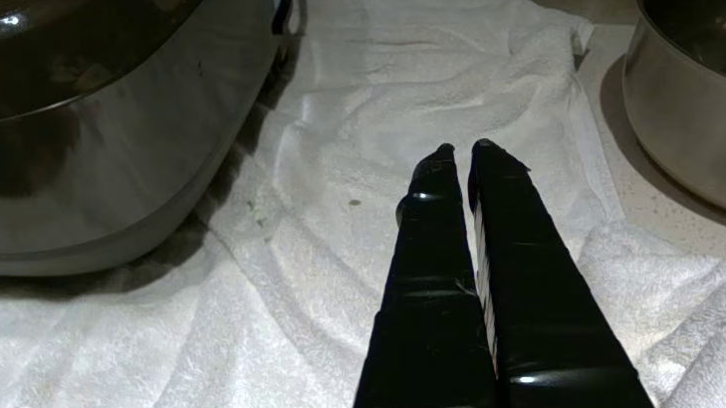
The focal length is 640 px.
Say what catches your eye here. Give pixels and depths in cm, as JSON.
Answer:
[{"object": "white towel", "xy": [342, 249], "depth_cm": 43.5}]

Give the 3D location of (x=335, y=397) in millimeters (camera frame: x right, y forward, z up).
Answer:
(-14, 361, -107)

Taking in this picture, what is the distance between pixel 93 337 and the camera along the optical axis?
40.1cm

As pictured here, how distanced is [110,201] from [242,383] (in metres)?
0.123

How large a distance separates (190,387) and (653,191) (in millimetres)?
356

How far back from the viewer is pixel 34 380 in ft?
1.256

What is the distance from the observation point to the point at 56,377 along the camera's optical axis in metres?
0.384

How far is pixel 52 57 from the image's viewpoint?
307mm

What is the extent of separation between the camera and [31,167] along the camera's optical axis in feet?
1.088

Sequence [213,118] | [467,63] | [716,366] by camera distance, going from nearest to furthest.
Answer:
[716,366] → [213,118] → [467,63]

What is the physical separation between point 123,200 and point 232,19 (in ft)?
0.464

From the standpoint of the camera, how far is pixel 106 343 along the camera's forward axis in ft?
1.302

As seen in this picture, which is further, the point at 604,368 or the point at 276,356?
the point at 276,356

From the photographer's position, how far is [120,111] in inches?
13.44

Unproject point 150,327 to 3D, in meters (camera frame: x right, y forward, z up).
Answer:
(-0.126, 0.403, -0.074)

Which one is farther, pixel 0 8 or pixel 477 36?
pixel 477 36

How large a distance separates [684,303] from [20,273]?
378 mm

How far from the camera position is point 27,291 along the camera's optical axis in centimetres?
42.5
